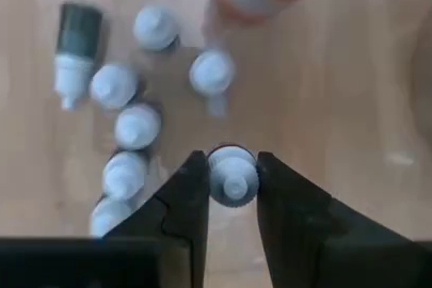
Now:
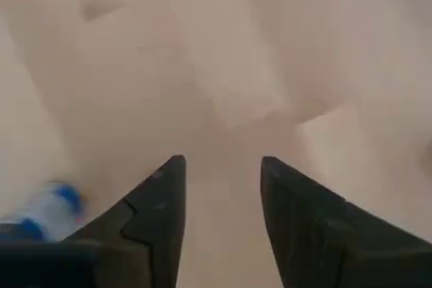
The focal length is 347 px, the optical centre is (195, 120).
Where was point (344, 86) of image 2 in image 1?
out of view
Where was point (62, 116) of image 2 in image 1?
out of view
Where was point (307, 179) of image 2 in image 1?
on the gripper
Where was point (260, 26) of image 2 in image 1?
out of view
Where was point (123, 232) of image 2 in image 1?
on the gripper
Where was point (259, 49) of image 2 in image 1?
out of view
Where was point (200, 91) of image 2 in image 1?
out of view
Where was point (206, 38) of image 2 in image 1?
out of view
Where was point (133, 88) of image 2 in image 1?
out of view
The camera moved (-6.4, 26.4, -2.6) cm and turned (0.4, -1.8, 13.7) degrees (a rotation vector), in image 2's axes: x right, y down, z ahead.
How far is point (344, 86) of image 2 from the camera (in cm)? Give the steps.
In image 1: out of view, so can't triangulate
Depth by eye ≈ 25.3 cm
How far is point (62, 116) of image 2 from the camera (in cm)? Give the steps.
In image 1: out of view, so can't triangulate
Depth by eye ≈ 24.5 cm
